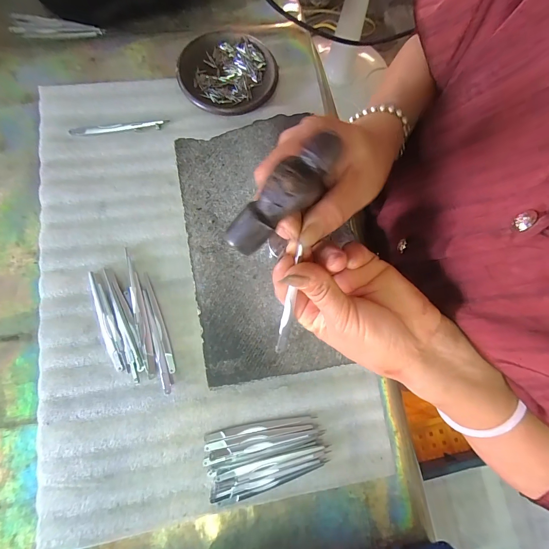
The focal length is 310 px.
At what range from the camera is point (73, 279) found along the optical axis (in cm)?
30.9

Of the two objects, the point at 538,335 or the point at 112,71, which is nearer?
the point at 538,335

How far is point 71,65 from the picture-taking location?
0.363 metres

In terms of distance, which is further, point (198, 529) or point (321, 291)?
point (198, 529)

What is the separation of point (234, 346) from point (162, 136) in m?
0.257

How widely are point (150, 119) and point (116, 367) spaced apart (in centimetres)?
27.6

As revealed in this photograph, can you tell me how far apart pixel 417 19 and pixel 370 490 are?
0.438 metres

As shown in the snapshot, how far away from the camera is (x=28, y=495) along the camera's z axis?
272mm

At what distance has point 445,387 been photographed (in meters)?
0.203

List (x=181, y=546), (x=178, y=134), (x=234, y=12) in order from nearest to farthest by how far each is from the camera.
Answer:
1. (x=181, y=546)
2. (x=178, y=134)
3. (x=234, y=12)

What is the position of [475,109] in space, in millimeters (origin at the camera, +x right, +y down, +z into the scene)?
(133, -109, 203)

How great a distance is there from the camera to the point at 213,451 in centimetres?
28.4

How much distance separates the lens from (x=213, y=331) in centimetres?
25.5

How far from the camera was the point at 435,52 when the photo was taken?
260 mm

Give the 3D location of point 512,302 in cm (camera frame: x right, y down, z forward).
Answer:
(14.9, 1.8, 19.1)

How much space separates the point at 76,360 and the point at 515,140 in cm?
38.8

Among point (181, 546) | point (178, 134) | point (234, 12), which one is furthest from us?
point (234, 12)

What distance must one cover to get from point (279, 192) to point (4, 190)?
35.7 centimetres

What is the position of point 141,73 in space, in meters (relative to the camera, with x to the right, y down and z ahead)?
(-0.163, -0.246, 0.375)

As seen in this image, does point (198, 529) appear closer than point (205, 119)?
Yes

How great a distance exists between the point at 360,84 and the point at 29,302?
3.582 ft

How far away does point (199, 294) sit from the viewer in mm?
261

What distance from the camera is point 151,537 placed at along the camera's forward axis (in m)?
0.270
